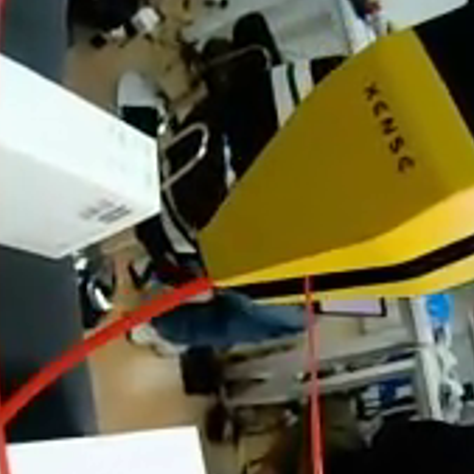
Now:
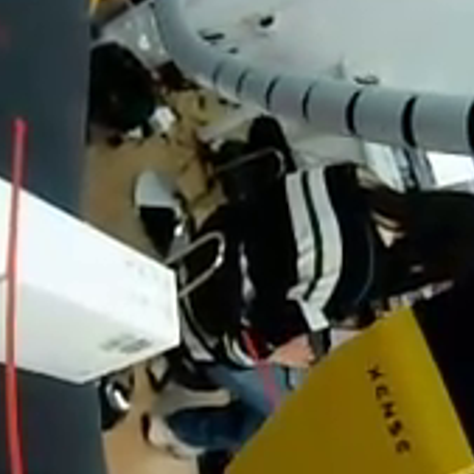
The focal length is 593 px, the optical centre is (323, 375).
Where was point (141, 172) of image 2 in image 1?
[124, 73]
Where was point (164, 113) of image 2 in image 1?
[147, 14]
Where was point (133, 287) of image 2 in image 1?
[112, 152]
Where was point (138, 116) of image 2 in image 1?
[122, 16]
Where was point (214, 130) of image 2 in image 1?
[199, 31]
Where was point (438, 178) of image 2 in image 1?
hidden
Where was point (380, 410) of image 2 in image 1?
[378, 127]
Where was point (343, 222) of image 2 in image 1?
hidden
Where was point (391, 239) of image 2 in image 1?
hidden
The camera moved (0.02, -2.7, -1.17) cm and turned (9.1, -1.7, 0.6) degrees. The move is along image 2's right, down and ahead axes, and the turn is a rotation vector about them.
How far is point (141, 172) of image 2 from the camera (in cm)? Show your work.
Same point in image 1: (124, 73)
Lens distortion: too large to triangulate
Estimated depth ≈ 203.0 cm
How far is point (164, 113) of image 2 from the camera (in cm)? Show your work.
Same point in image 1: (147, 14)
Lens distortion: too large to triangulate
Estimated depth ≈ 207.1 cm
